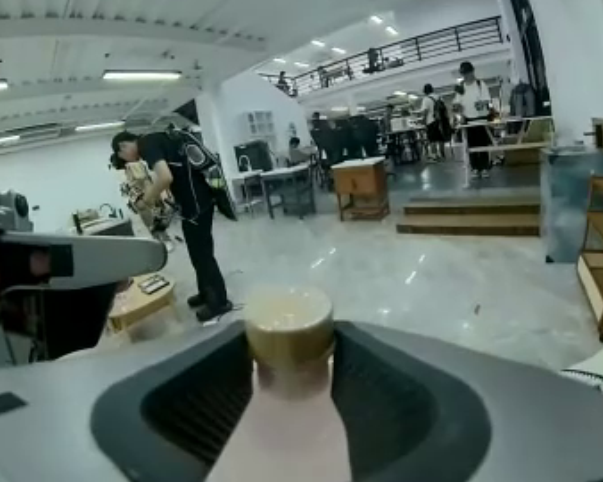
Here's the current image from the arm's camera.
How far back from the lens is the point at column 361, row 104, in m? Leave out the unit.
5.01
What's the 3D distance the point at column 150, row 75 to the point at column 111, row 231, in m? Leave out the unit.
2.36
distance camera the point at column 302, row 65
Report lengths in m. Leave out the unit.
4.60
Quick one: depth of the point at column 150, row 75, in m? Leave out the unit.
2.97
in the picture how much farther away the point at column 275, row 211 is than the point at column 111, row 231
Report lengths in m. Leave out the unit.
2.62
In this picture, how far from the camera is the point at column 396, row 213, in m? Leave out the unit.
3.36
